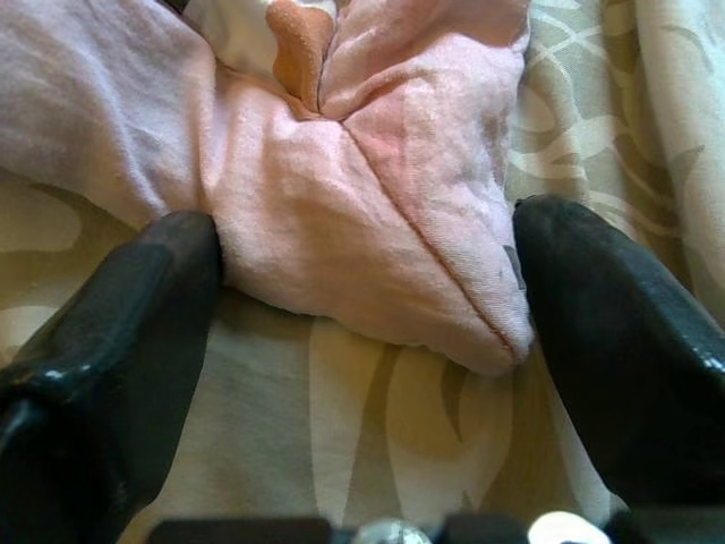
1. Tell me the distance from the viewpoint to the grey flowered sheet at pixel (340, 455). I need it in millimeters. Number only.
87
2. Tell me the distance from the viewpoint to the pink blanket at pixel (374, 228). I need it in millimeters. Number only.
77
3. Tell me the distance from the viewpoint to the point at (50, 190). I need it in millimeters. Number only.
94
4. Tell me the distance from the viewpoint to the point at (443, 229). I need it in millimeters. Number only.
76
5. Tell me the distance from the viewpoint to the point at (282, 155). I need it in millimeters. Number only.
85
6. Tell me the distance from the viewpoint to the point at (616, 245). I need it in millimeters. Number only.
71
